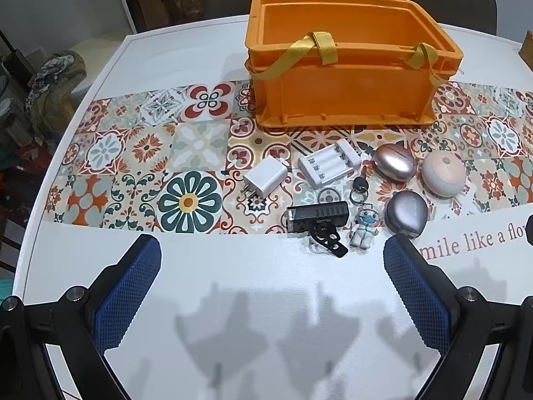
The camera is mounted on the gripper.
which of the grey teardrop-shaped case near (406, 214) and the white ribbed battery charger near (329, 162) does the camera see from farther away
white ribbed battery charger
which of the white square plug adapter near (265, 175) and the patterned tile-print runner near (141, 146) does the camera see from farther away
patterned tile-print runner
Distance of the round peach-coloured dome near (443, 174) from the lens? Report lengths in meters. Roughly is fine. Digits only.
0.31
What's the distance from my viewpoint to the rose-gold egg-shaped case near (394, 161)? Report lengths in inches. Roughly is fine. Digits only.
13
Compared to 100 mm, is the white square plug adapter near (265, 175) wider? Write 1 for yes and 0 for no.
0
